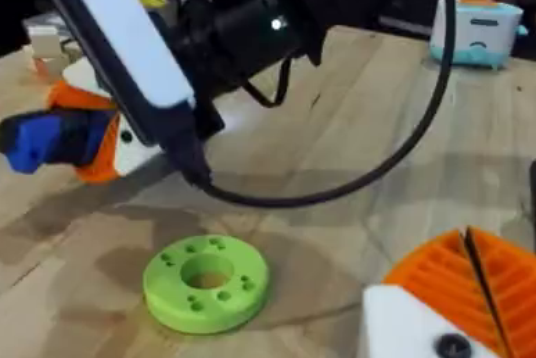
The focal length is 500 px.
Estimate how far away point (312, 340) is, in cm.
35.1
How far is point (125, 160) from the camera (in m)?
0.385
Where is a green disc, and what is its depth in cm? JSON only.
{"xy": [207, 272], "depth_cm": 38.6}
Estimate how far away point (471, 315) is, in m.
0.130
